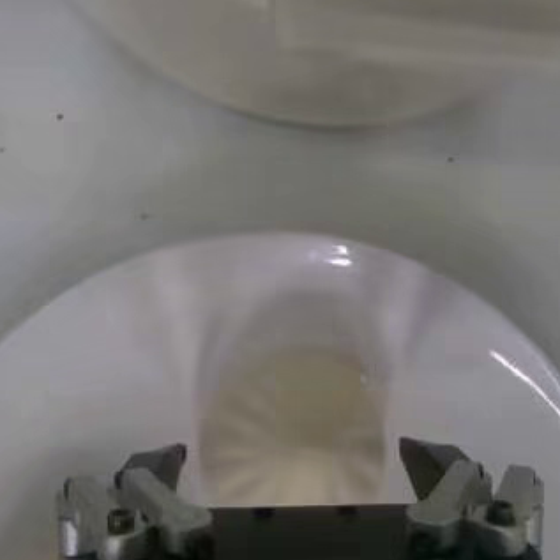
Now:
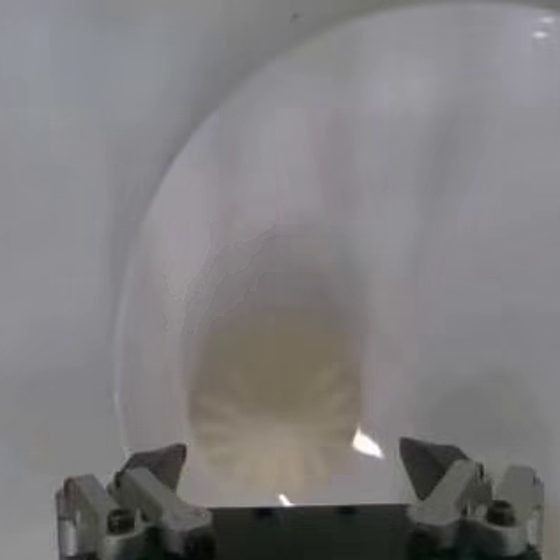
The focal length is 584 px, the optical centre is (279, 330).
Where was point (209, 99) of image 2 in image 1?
[44, 287]
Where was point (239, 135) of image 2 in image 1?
[62, 337]
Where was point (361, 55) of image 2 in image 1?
[203, 268]
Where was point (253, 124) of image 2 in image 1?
[79, 327]
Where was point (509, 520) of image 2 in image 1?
on the gripper
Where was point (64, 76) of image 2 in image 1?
out of view
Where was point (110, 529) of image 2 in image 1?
on the gripper
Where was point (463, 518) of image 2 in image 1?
on the gripper
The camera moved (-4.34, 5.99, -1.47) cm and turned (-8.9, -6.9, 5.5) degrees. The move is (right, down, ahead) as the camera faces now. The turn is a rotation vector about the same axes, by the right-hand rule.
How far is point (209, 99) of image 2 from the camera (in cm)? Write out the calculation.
Same point in image 1: (44, 287)
Lens distortion: small
With the camera's turn undone = (44, 287) rotated by (8.9, 6.9, -5.5) degrees = (111, 217)
Disparity in y = 217 - 99 = 118 px
Pixels from centre = 217 - 330 = -113 px
Depth = (focal length × move down - pixels from centre × move ahead) / disparity = (584 × 5.99 - (-113) × (-1.47)) / 118 = (3498.16 - 166.11) / 118 = 3332.05 / 118 = 28.2 cm
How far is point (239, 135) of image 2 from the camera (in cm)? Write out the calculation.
Same point in image 1: (62, 337)
Lens distortion: small
With the camera's turn undone = (62, 337) rotated by (8.9, 6.9, -5.5) degrees = (135, 264)
Disparity in y = 264 - 135 = 129 px
Pixels from centre = 264 - 330 = -66 px
Depth = (focal length × move down - pixels from centre × move ahead) / disparity = (584 × 5.99 - (-66) × (-1.47)) / 129 = (3498.16 - 97.02) / 129 = 3401.14 / 129 = 26.4 cm
